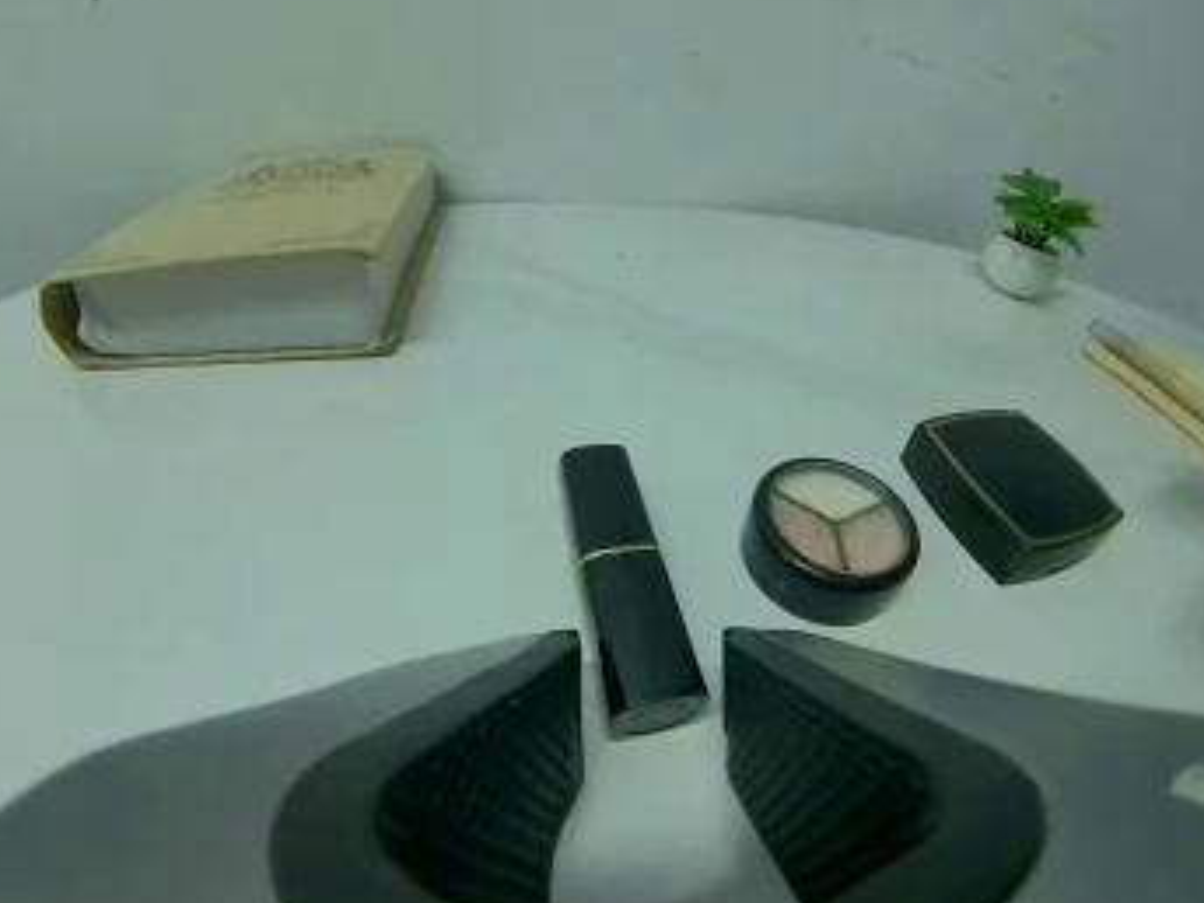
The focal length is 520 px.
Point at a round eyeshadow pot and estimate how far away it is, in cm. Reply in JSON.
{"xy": [831, 544], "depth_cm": 13.6}
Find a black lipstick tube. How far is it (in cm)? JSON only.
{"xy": [652, 680], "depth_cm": 9.8}
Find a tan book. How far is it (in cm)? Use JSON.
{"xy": [295, 257], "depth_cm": 17.6}
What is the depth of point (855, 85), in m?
0.423
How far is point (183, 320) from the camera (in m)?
0.173
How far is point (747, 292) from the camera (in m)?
0.309
